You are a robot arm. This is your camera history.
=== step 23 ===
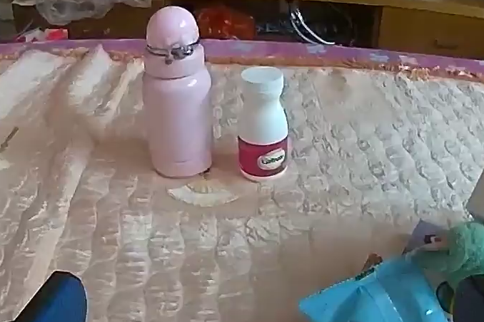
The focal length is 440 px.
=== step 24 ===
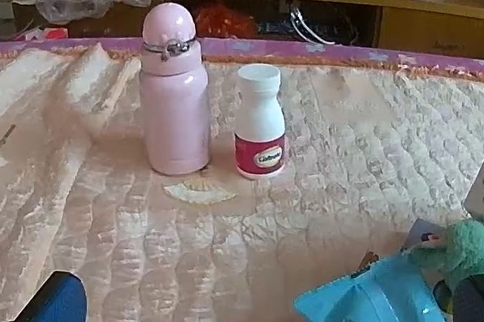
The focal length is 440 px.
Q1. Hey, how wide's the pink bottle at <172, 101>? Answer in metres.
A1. 0.064 m.

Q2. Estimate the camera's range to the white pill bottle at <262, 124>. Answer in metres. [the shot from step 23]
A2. 0.400 m.

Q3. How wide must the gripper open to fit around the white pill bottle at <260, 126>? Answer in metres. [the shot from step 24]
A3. 0.047 m.

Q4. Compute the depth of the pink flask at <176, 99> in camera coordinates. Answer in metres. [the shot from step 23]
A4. 0.384 m.

